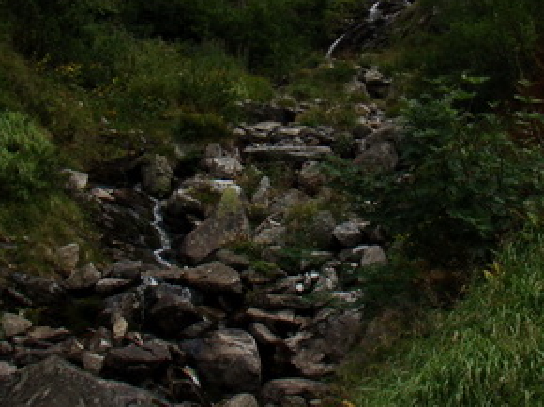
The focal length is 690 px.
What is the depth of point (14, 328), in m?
5.477
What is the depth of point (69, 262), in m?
6.863
